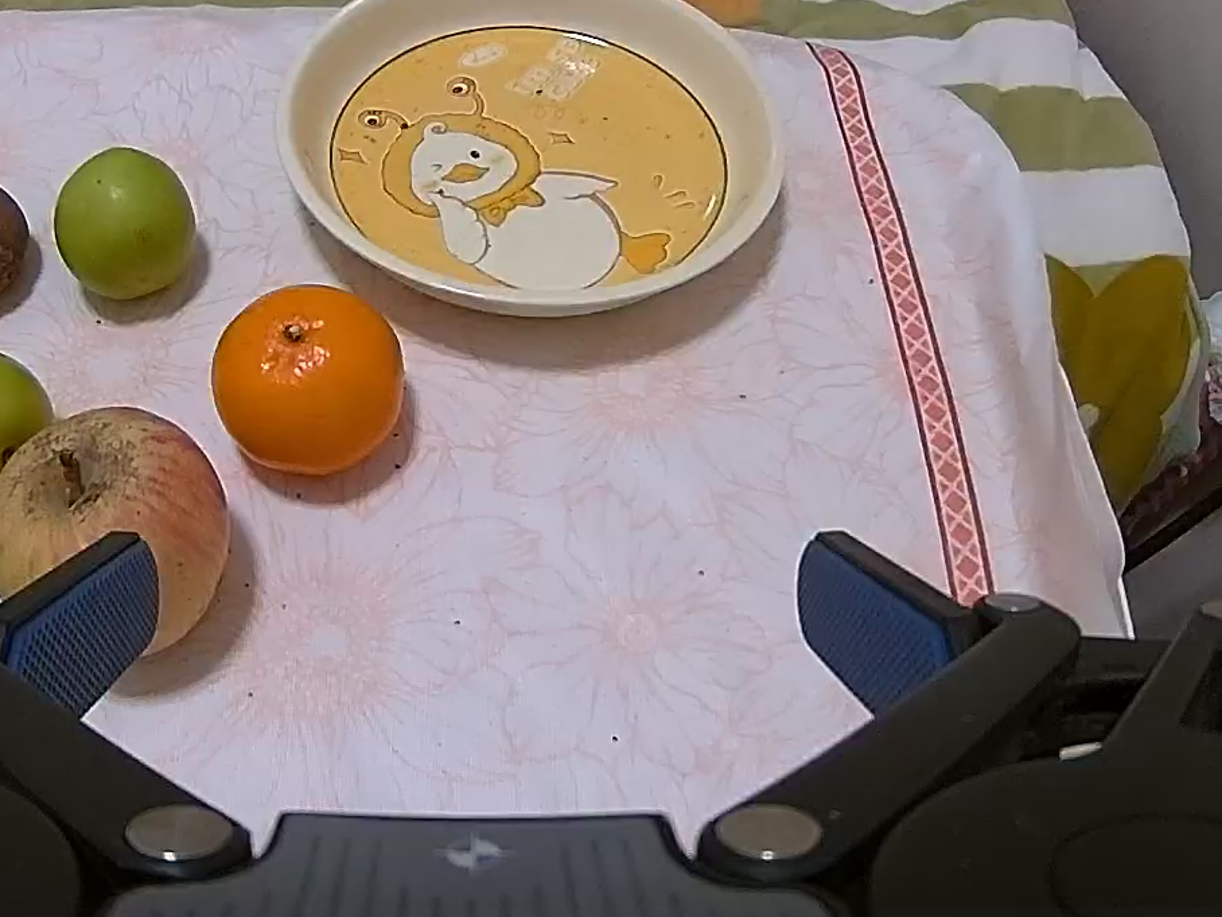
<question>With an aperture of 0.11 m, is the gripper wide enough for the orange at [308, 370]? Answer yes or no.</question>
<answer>yes</answer>
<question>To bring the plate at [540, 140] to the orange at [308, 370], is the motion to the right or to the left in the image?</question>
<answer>left</answer>
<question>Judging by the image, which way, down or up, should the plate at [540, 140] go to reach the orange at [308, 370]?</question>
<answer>down</answer>
